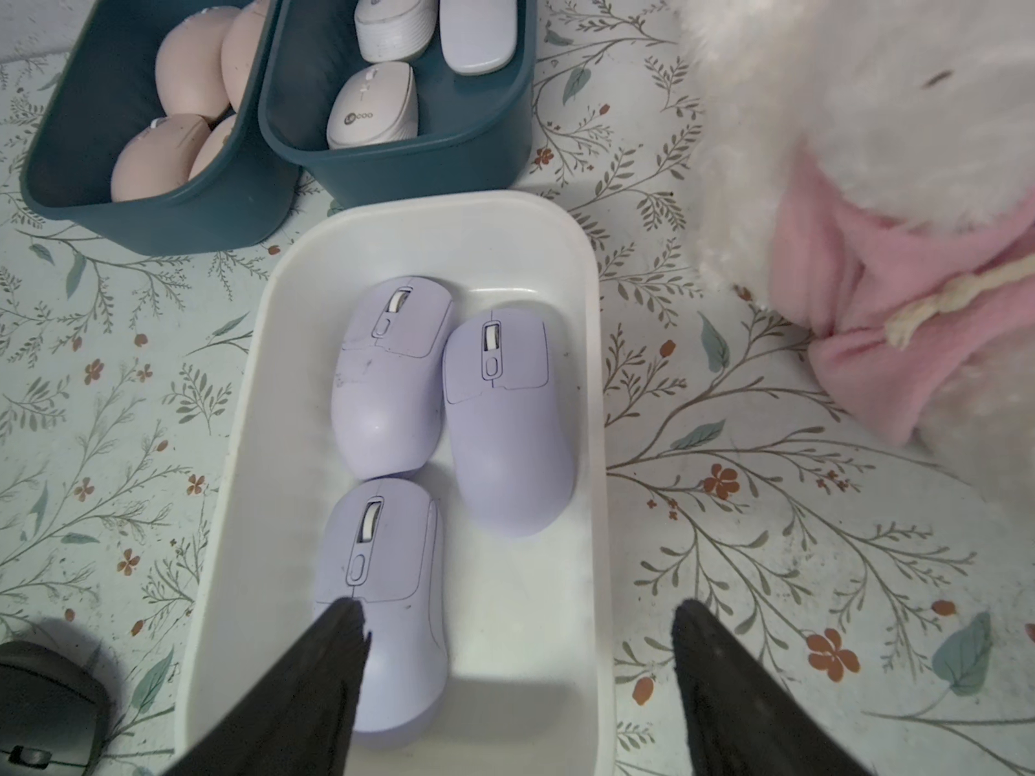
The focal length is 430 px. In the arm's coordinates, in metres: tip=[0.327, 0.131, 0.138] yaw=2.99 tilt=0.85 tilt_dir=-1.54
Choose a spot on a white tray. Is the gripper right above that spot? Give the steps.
White tray: pixel (525, 718)
Where the gripper would land: (573, 592)
Gap right in the image ≈ -0.024 m
Gap up in the image ≈ -0.049 m
Image right, in the arm's axes = (cos(yaw), sin(yaw)) = (cos(2.99), sin(2.99)) = (-0.989, 0.151)
Image up, in the arm's axes = (-sin(yaw), cos(yaw)) = (-0.151, -0.989)
Move = gap right · image right + gap up · image up = -0.024 · (-0.989, 0.151) + (-0.049) · (-0.151, -0.989) = (0.031, 0.045) m
Goal = tip + move = (0.327, 0.131) + (0.031, 0.045) = (0.358, 0.176) m
Distance to move = √(0.031² + 0.045²) = 0.055 m
Lined up (within 0.02 m)? 0.055 ≥ 0.02, so no
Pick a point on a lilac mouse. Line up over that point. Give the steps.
Lilac mouse: pixel (387, 376)
Where the gripper would land: (573, 592)
Gap right in the image ≈ -0.086 m
Gap up in the image ≈ 0.094 m
Image right, in the arm's axes = (cos(yaw), sin(yaw)) = (cos(2.99), sin(2.99)) = (-0.989, 0.151)
Image up, in the arm's axes = (-sin(yaw), cos(yaw)) = (-0.151, -0.989)
Move = gap right · image right + gap up · image up = -0.086 · (-0.989, 0.151) + 0.094 · (-0.151, -0.989) = (0.071, -0.106) m
Goal = tip + move = (0.327, 0.131) + (0.071, -0.106) = (0.398, 0.025) m
Distance to move = √(0.071² + (-0.106)²) = 0.128 m
Lined up to begin with (within 0.02 m)? 0.128 ≥ 0.02, so no
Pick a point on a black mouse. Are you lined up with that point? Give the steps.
Black mouse: pixel (21, 709)
Where the gripper would land: (573, 592)
Gap right in the image ≈ -0.276 m
Gap up in the image ≈ -0.054 m
Image right, in the arm's axes = (cos(yaw), sin(yaw)) = (cos(2.99), sin(2.99)) = (-0.989, 0.151)
Image up, in the arm's axes = (-sin(yaw), cos(yaw)) = (-0.151, -0.989)
Move = gap right · image right + gap up · image up = -0.276 · (-0.989, 0.151) + (-0.054) · (-0.151, -0.989) = (0.281, 0.012) m
Goal = tip + move = (0.327, 0.131) + (0.281, 0.012) = (0.608, 0.143) m
Distance to move = √(0.281² + 0.012²) = 0.281 m
Lined up (within 0.02 m)? 0.281 ≥ 0.02, so no
